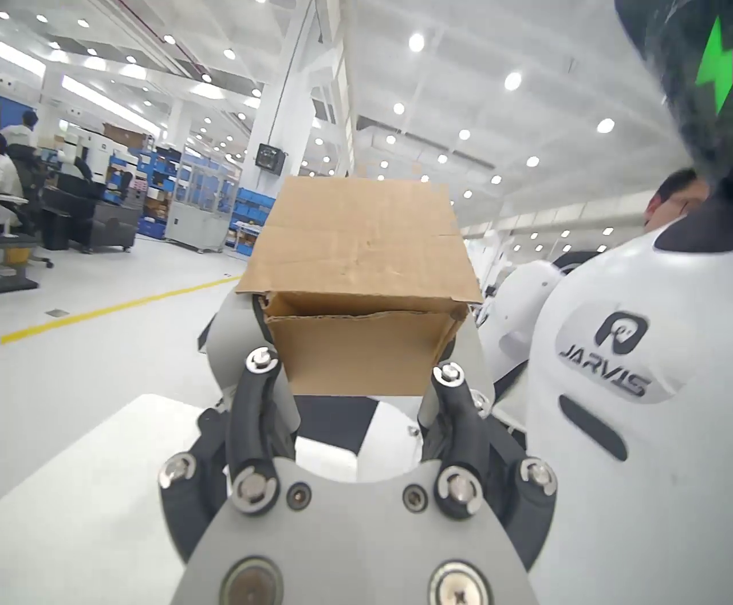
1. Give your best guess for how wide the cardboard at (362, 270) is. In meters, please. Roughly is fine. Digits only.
0.09
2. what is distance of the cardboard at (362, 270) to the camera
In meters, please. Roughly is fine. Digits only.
0.10
